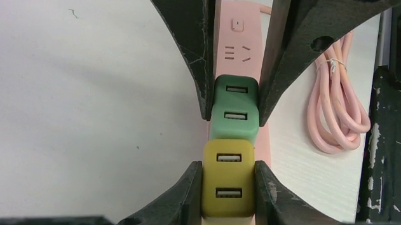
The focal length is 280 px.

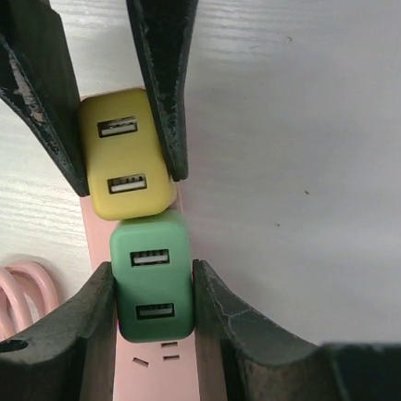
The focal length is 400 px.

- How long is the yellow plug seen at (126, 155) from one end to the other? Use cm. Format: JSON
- {"result_cm": 4.0}
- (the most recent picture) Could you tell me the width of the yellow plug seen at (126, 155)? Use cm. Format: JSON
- {"result_cm": 2.4}
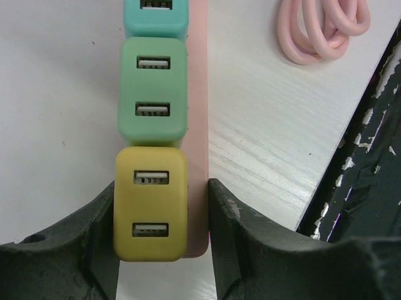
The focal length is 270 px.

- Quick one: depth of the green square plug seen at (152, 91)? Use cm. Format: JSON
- {"result_cm": 9.8}
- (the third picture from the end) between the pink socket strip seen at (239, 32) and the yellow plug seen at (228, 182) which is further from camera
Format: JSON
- {"result": "pink socket strip"}
